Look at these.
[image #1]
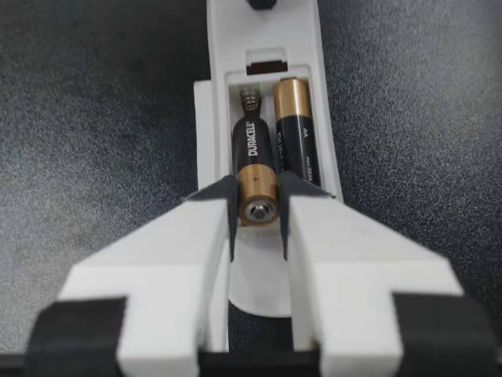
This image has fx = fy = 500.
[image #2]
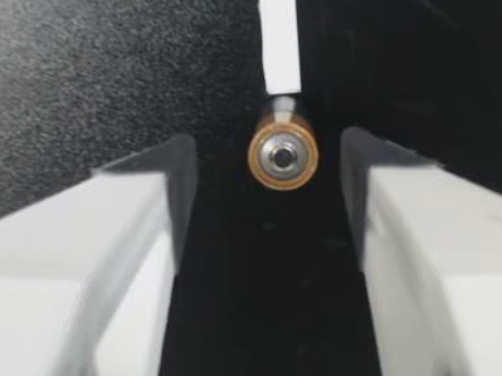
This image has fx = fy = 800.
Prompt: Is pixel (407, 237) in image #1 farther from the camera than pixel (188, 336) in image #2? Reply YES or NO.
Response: NO

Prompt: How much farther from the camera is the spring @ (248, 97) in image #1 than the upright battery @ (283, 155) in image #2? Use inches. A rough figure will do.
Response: 3

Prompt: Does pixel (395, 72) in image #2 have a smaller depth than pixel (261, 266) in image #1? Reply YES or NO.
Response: NO

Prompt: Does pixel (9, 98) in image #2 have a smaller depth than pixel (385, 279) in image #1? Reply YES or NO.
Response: NO

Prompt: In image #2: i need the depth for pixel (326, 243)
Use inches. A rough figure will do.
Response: 8

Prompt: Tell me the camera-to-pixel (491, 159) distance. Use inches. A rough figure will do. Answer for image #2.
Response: 8

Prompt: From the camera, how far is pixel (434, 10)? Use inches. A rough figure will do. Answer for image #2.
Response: 8

